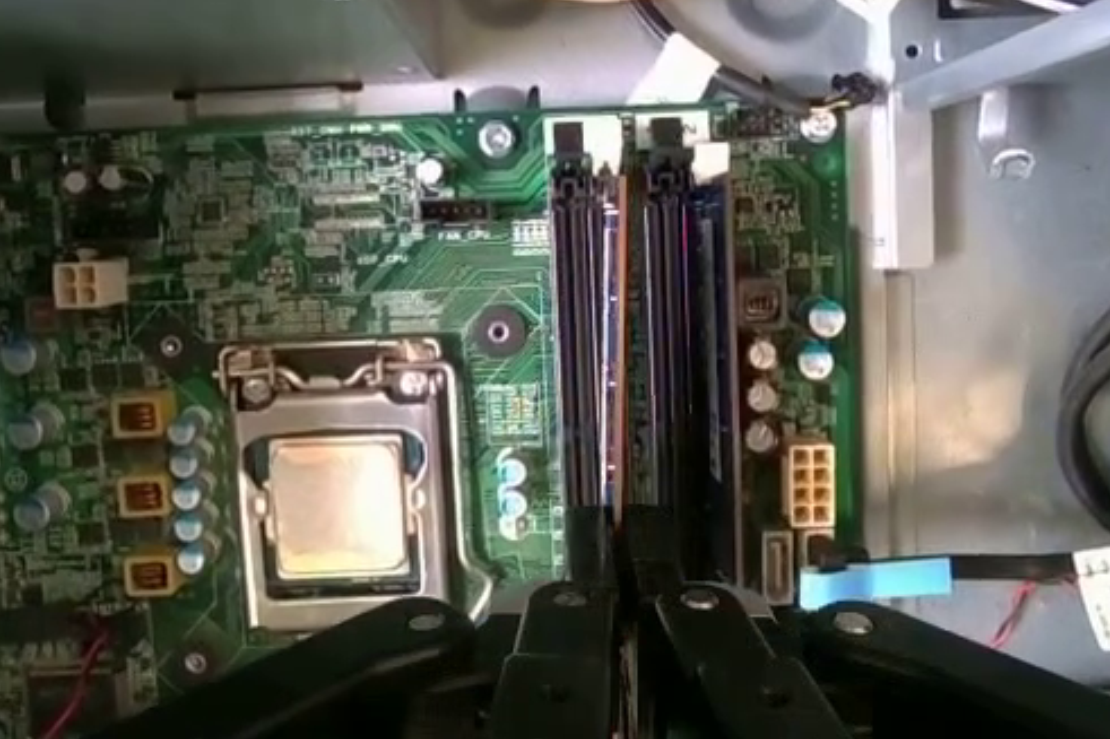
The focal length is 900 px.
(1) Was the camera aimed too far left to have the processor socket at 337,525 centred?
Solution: No
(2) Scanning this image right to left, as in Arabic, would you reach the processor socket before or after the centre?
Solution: After
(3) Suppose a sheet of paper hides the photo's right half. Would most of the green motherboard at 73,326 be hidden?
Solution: No
